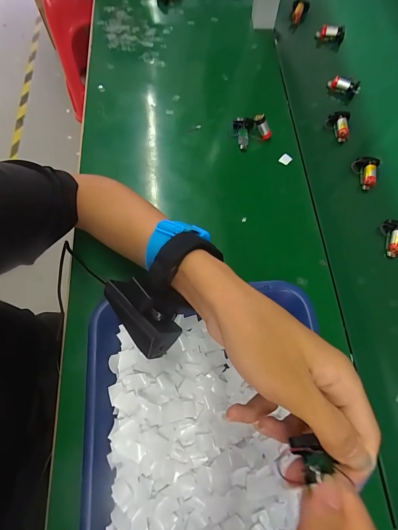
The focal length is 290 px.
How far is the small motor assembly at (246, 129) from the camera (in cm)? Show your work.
Endpoints: (234, 135), (268, 124)
True size: about 5.5 cm
Size in the image = sqrt((268 - 234)^2 + (135 - 124)^2) = 36 px
Distance = focal length * true size / size in the image = 290 * 5.5 / 36 = 44.3 cm
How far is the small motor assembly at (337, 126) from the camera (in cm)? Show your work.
Endpoints: (339, 111), (339, 144)
True size: about 5.5 cm
Size in the image = 144 - 111 = 33 px
Distance = focal length * true size / size in the image = 290 * 5.5 / 33 = 48.3 cm
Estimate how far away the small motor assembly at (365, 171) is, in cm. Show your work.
Endpoints: (365, 156), (365, 191)
True size: about 5.4 cm
Size in the image = 191 - 156 = 35 px
Distance = focal length * true size / size in the image = 290 * 5.4 / 35 = 44.7 cm
